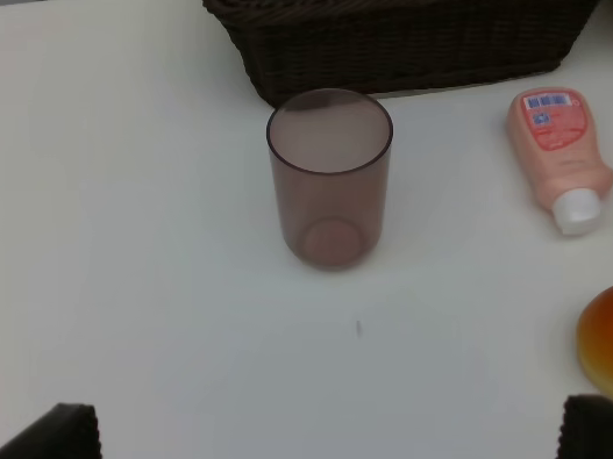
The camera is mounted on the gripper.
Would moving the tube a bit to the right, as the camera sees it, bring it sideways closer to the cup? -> No
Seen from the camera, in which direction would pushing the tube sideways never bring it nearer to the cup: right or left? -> Right
